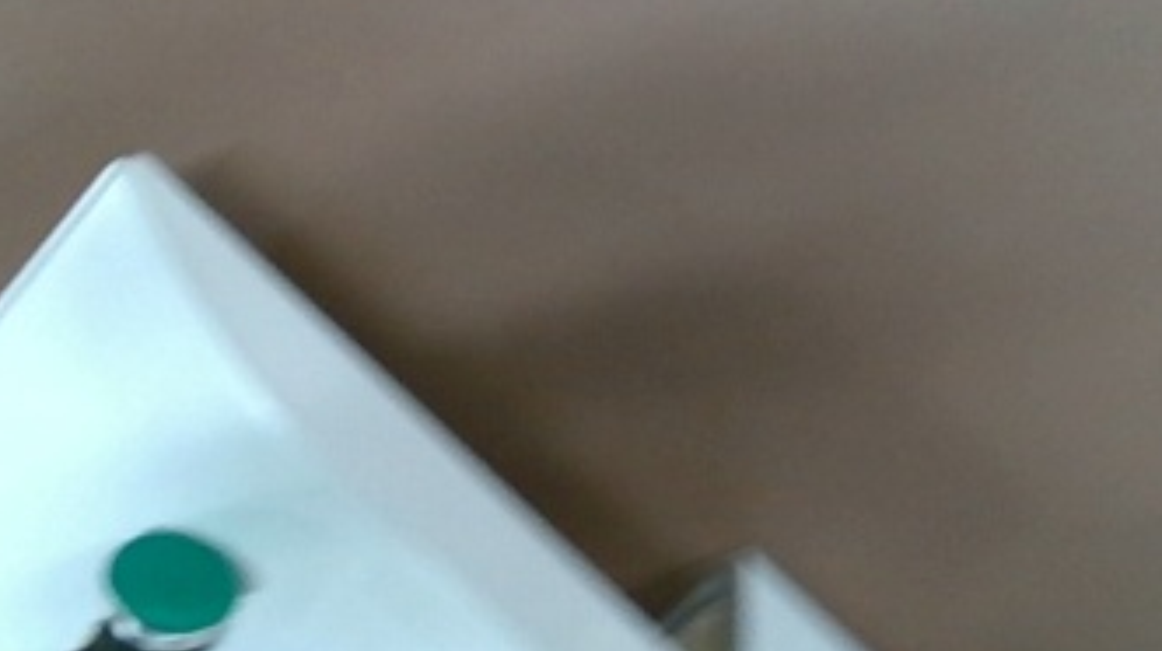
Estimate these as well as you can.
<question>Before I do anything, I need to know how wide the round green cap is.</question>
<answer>3.6 centimetres.</answer>
